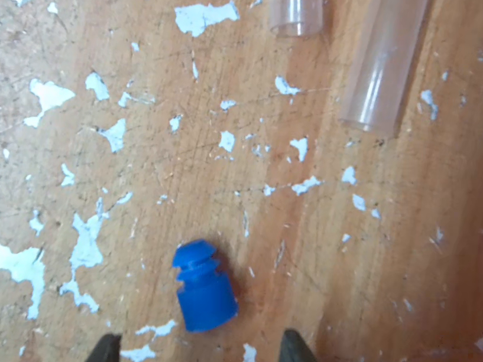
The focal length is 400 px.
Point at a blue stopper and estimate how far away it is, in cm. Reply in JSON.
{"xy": [207, 297], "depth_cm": 11.2}
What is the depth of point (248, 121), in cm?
12.6
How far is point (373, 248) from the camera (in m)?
0.123
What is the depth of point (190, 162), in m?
0.125
